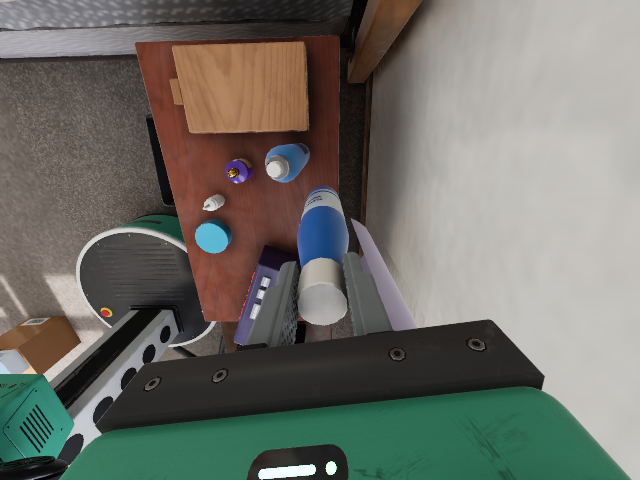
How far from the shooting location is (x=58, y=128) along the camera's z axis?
100.3 centimetres

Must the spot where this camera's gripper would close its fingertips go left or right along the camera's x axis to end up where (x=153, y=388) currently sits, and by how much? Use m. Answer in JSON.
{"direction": "left", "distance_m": 0.049}

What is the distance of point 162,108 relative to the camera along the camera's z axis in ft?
1.43

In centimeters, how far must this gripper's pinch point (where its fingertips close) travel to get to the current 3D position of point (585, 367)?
19.5

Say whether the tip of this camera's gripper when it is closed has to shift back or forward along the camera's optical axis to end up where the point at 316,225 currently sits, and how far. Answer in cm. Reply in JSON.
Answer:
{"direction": "forward", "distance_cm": 3.3}

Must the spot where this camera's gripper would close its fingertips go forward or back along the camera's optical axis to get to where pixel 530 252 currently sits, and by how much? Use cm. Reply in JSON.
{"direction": "forward", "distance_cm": 4.7}

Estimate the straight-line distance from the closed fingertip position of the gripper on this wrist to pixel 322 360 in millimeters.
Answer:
96

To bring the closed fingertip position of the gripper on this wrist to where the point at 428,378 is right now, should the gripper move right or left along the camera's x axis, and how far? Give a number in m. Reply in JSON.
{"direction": "right", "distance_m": 0.025}

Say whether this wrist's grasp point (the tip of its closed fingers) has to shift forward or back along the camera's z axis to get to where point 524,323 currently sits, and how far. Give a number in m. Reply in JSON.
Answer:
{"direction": "forward", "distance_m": 0.055}

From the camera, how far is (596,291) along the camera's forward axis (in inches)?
6.30

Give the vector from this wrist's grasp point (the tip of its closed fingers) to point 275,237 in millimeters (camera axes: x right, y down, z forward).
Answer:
(-98, -26, 365)

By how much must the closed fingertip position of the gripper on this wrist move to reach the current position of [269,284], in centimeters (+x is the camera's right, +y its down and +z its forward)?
(-9.9, 6.6, 30.6)

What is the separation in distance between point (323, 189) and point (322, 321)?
21.4cm

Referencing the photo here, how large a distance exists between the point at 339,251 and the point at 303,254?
1.02 inches

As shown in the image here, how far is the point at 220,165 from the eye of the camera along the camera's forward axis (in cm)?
47.2

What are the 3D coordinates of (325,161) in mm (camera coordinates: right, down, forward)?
(11, -151, 467)

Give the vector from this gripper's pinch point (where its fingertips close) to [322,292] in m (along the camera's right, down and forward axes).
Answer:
(0.000, 0.008, -0.034)

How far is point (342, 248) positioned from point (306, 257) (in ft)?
0.10

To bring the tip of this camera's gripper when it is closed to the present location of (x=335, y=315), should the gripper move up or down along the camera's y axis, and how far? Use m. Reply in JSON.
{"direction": "down", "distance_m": 0.022}

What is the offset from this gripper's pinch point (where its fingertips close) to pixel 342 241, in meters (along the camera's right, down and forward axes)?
(0.016, -0.019, 0.025)
